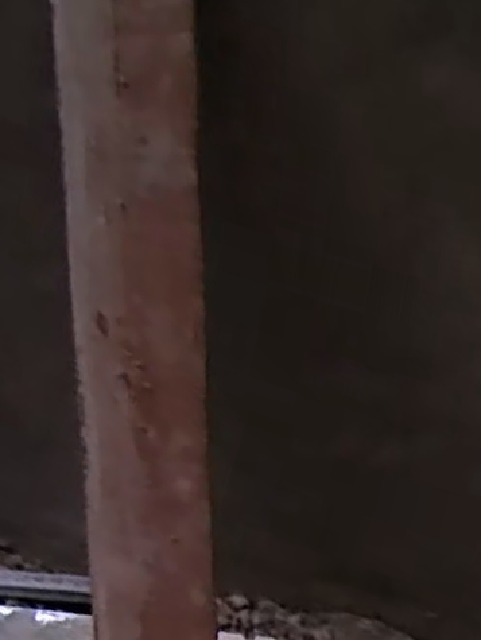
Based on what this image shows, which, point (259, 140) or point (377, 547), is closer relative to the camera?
point (259, 140)

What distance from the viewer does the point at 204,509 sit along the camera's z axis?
65.5 centimetres

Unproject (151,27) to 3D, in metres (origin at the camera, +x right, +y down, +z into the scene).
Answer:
(-0.055, -0.177, 0.602)

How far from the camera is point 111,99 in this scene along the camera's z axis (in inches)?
24.26

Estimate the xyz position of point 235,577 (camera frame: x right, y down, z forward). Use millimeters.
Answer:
(-5, 222, 814)

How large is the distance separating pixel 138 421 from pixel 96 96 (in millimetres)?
213

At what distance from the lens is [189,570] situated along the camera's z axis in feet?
2.161

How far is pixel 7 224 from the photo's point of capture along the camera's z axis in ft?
3.093

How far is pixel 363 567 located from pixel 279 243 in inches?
12.24

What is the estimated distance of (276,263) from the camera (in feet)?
2.303

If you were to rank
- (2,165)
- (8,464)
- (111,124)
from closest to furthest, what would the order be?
(111,124)
(2,165)
(8,464)

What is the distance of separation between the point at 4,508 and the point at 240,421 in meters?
0.484

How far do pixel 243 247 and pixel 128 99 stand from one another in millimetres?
134

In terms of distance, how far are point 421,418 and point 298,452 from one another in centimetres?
12.5

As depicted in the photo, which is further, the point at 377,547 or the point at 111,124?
the point at 377,547

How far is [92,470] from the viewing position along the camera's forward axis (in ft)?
2.174

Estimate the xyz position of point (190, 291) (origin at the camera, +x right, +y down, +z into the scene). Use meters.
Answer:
(-0.032, -0.018, 0.618)

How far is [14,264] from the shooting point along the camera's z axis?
0.980 meters

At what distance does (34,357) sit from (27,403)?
62 millimetres

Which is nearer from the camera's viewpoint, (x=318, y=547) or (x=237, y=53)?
(x=237, y=53)

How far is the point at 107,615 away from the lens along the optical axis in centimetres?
69.6

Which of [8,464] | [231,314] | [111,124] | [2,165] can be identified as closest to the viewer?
[111,124]

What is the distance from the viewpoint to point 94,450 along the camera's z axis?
65.8 centimetres
